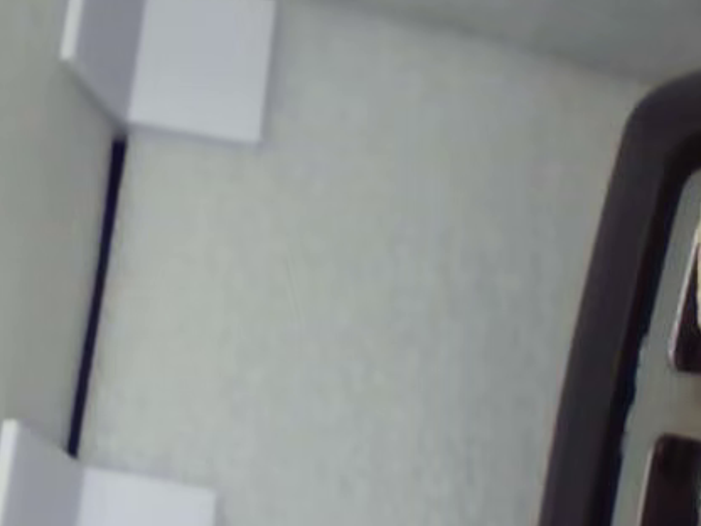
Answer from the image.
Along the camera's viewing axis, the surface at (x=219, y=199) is 55 cm out.
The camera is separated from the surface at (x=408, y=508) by 52 cm.
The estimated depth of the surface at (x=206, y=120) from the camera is 56 cm.
